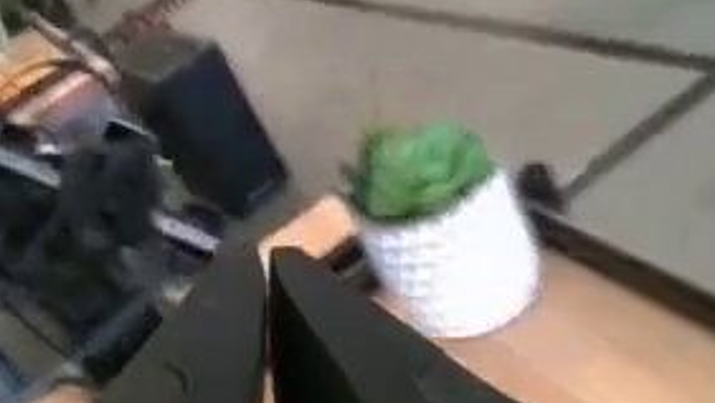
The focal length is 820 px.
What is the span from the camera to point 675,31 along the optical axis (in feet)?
8.564

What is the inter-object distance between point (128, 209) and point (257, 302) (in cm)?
52.4

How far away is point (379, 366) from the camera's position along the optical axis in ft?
0.237

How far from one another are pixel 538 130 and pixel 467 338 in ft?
6.004

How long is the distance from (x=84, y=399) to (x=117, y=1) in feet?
13.168

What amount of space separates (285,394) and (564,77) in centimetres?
266.2

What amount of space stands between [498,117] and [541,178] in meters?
1.839

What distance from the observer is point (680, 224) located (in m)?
1.982

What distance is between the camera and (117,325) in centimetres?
69.7

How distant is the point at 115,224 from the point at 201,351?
0.539m

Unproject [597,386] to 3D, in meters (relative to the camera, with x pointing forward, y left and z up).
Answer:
(0.639, -0.165, -0.131)

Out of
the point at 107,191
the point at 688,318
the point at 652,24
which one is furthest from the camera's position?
the point at 652,24

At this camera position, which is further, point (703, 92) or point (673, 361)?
point (703, 92)

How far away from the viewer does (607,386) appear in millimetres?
637

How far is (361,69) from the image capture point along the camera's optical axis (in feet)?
10.789

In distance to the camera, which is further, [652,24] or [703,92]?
[652,24]

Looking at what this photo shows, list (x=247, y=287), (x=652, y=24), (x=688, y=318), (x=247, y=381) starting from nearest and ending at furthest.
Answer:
(x=247, y=381) → (x=247, y=287) → (x=688, y=318) → (x=652, y=24)

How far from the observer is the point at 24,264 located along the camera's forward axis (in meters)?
0.619

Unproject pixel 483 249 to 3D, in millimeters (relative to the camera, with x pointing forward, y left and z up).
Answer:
(690, -95, -37)

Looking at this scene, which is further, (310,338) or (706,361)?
(706,361)

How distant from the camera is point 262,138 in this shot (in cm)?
265.6

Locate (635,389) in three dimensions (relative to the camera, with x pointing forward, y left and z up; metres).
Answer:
(0.626, -0.187, -0.129)

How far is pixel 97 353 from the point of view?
27.32 inches
